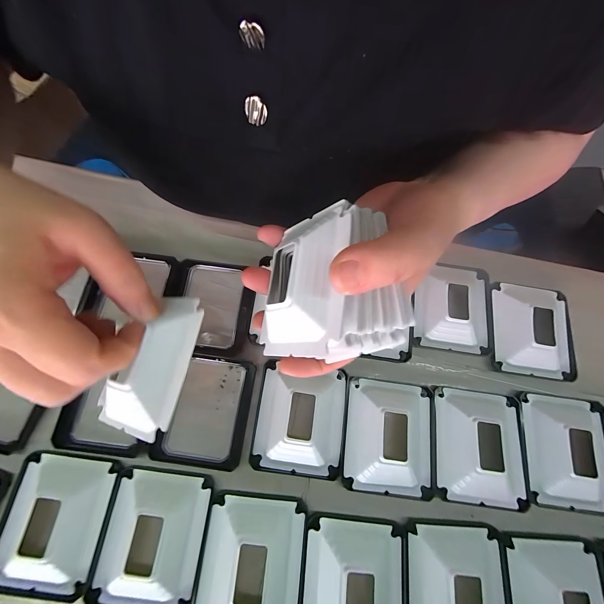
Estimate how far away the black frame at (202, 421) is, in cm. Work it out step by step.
Edges: (211, 357), (192, 466)
True size ≈ 8.6 cm
Size in pixels = √((211 − 192)² + (466 − 357)²) = 111 px
Focal length ≈ 270 px
Distance from the camera = focal length × true size / size in pixels = 270 × 8.6 / 111 = 20.9 cm
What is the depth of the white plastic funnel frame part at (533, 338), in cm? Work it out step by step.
Edges: (533, 287), (533, 376)
True size ≈ 7.5 cm
Size in pixels = 376 − 287 = 89 px
Distance from the camera = focal length × true size / size in pixels = 270 × 7.5 / 89 = 22.8 cm
